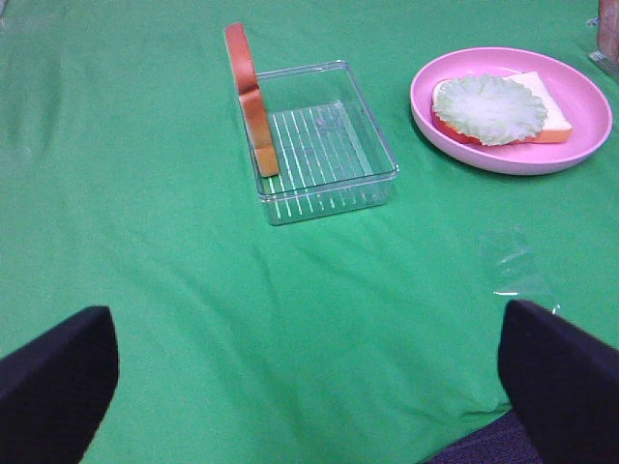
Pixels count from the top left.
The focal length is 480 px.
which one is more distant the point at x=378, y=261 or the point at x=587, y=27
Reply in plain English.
The point at x=587, y=27.
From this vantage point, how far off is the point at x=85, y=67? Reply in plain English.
Looks like 0.650 m.
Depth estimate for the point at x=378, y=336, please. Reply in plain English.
Close to 0.383 m.
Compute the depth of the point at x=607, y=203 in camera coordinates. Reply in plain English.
It's 0.466 m away.
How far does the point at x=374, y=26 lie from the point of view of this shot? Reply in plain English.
The camera is 0.698 m from the point at x=374, y=26.
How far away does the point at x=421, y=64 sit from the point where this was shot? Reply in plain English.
Looks like 0.631 m.
